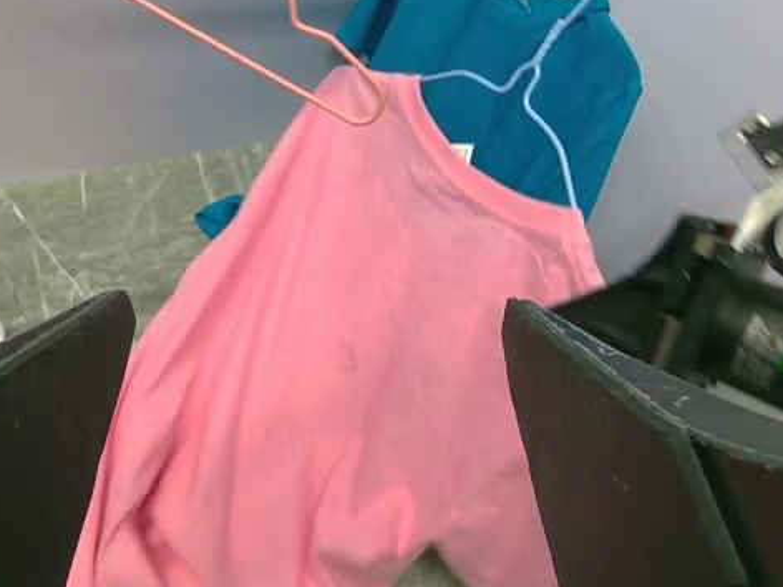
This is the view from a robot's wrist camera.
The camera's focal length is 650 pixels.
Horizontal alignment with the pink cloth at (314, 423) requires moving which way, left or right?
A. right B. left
B

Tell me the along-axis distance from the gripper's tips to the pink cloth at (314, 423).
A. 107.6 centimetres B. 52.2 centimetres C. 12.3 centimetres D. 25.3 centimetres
C

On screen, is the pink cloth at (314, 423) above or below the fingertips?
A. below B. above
A

